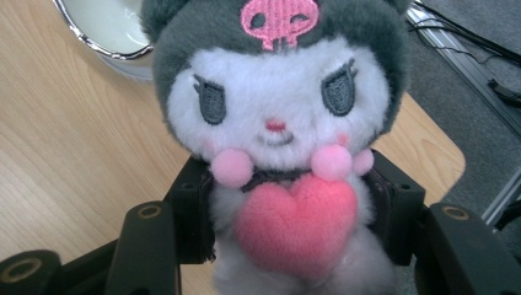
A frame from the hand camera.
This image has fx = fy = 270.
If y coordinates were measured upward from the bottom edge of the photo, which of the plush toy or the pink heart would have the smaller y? the pink heart
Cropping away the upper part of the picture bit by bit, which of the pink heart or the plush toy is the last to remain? the pink heart
